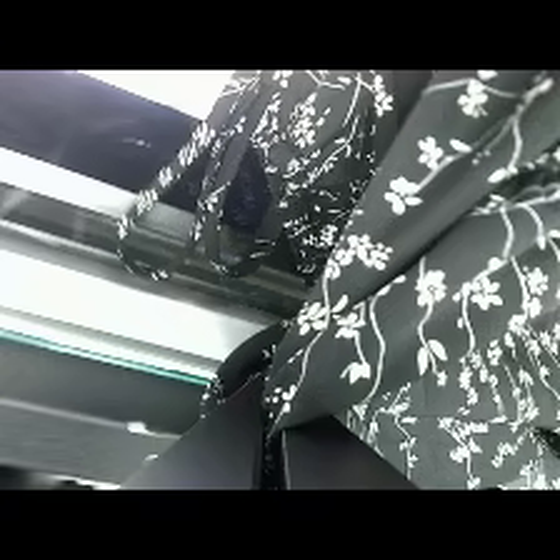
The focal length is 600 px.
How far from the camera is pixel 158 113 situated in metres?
0.215

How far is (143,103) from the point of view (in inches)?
8.37

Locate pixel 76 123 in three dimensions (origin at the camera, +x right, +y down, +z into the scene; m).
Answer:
(-0.066, -0.059, 0.213)

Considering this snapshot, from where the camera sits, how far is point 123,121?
21.5 centimetres

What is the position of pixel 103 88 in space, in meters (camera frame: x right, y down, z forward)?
(-0.055, -0.070, 0.208)

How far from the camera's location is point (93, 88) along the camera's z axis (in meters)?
0.208

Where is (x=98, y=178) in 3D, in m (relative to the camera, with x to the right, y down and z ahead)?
(-0.061, -0.042, 0.224)

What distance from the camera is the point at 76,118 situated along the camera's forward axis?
21.2 cm

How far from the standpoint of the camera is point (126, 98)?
211 mm

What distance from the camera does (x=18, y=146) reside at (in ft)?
0.704

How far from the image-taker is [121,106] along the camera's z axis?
0.212 meters

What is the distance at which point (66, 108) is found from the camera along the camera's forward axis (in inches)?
8.27

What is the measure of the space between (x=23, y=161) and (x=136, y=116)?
44mm
